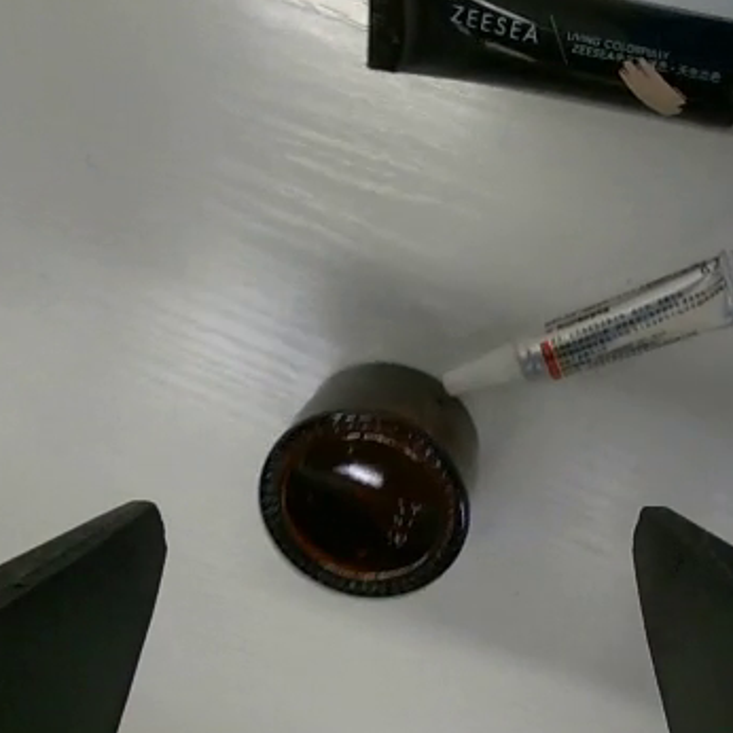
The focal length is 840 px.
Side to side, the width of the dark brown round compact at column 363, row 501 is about 4.3 centimetres.
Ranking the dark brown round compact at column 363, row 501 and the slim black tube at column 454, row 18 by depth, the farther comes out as the dark brown round compact.
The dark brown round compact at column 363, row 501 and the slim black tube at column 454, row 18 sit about 9.5 centimetres from each other.
